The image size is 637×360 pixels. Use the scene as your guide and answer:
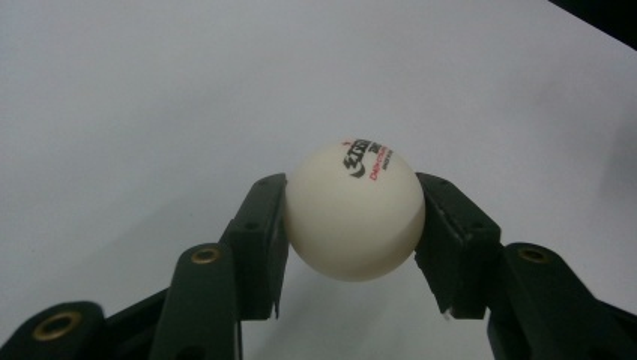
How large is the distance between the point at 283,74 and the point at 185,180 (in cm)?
9.7

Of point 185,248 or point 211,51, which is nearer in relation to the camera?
point 185,248

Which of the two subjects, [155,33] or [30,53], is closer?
[30,53]

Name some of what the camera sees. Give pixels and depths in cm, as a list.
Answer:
- ball (355, 210): 6.8 cm

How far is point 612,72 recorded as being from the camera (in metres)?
0.31

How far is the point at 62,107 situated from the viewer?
0.17 meters

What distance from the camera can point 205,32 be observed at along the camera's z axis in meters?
0.22

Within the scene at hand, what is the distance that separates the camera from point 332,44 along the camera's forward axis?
24.0cm

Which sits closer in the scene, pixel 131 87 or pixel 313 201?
pixel 313 201

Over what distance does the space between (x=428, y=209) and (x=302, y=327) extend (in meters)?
0.09

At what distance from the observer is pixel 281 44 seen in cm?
22.8

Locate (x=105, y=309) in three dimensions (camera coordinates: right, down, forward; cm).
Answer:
(-8.3, 5.1, 12.7)

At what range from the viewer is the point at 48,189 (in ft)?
0.48

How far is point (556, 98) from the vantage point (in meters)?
0.27

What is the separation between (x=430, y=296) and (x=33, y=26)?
0.878 ft

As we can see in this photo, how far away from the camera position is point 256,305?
7.2cm

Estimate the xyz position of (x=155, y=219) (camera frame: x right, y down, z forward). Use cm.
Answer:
(-7.4, 1.9, 14.8)

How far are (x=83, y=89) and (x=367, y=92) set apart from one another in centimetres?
16.8
